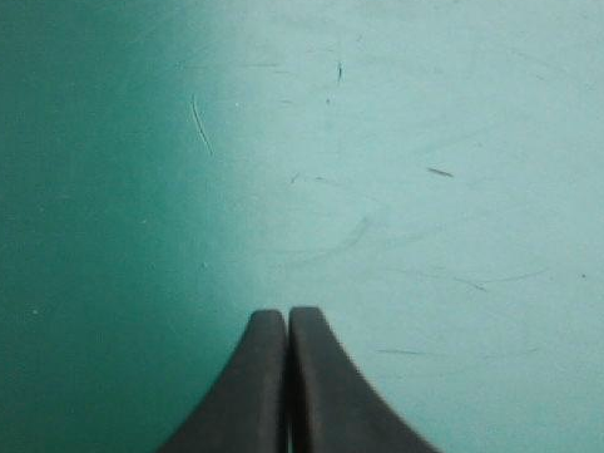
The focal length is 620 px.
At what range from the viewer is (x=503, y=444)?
197 millimetres

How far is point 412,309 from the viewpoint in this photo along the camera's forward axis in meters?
0.201

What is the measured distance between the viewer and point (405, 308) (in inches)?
7.91

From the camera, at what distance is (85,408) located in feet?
0.611

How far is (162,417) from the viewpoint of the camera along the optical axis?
188mm

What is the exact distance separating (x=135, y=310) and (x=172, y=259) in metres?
0.019

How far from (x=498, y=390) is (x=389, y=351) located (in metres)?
0.036

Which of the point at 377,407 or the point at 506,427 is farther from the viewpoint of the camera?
the point at 506,427

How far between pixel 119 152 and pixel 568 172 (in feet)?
0.495

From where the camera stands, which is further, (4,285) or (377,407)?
(4,285)

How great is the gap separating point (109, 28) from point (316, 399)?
166 millimetres

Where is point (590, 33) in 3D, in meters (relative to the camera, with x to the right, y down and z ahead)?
(0.104, -0.070, 0.225)

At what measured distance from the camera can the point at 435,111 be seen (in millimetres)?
214

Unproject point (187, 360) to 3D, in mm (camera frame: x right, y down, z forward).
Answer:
(-35, 41, 191)

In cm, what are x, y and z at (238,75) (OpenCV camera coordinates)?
(-2.2, -5.1, 20.9)

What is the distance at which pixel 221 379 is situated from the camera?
0.298 feet

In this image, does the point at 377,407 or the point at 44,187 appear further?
the point at 44,187

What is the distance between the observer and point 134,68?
20.6cm

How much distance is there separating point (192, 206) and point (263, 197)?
0.077 feet

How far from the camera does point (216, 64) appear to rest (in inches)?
8.21

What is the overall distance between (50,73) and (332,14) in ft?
0.324
